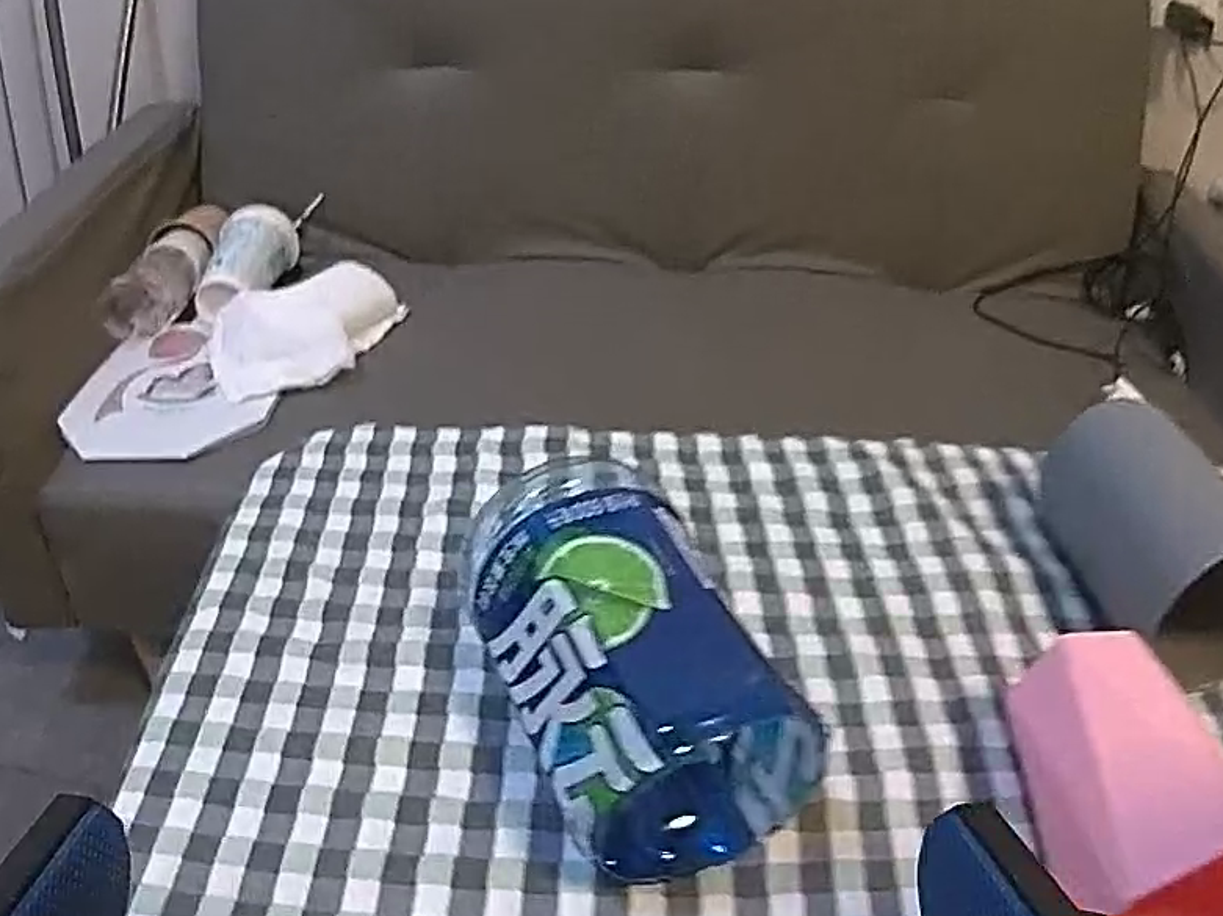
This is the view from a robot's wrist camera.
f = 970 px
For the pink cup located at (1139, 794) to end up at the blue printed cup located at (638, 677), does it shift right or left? Left
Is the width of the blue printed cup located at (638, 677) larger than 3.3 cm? Yes
